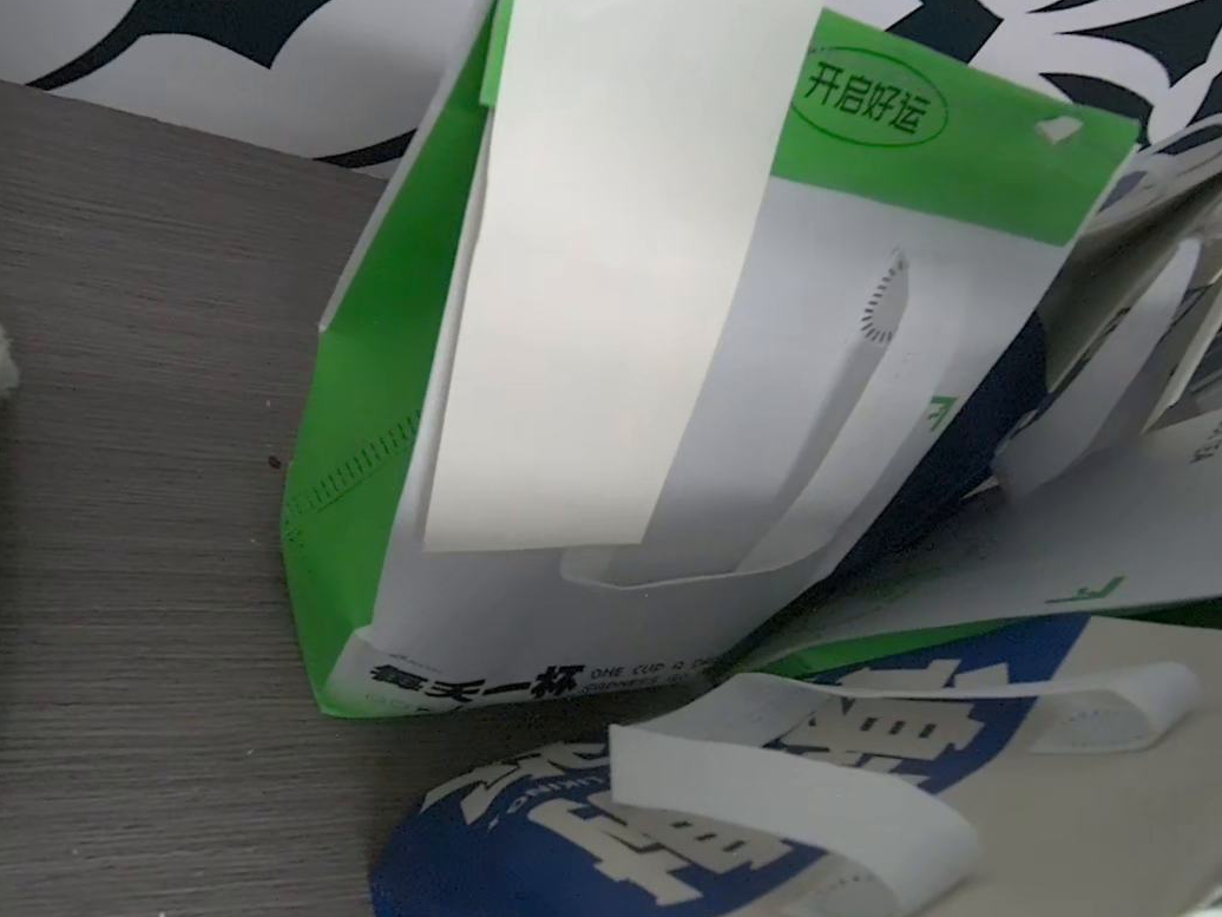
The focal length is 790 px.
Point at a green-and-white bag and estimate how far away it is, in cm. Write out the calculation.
Location: (965, 286)
Opposite edges: (502, 700), (836, 4)
Size in the image = √((836 − 502)² + (700 − 4)²) = 772 px
Actual size ≈ 22.4 cm
Depth = focal length × actual size ÷ size in the image = 790 × 22.4 ÷ 772 = 22.9 cm
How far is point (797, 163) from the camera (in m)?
0.18
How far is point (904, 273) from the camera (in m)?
0.21
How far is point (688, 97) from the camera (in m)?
0.16
